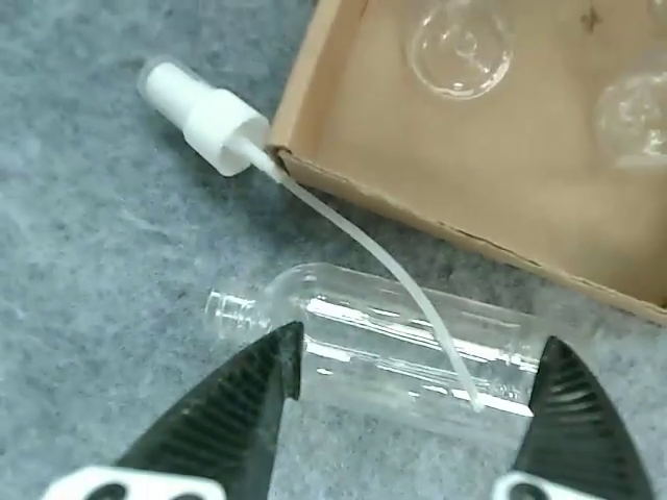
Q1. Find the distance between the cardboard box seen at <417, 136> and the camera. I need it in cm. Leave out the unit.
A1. 16.7

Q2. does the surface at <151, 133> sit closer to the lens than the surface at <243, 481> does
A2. No.

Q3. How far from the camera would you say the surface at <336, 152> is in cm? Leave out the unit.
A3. 16.6

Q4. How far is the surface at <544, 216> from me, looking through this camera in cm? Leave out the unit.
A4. 16.7

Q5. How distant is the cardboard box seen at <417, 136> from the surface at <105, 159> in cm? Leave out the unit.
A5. 11.0

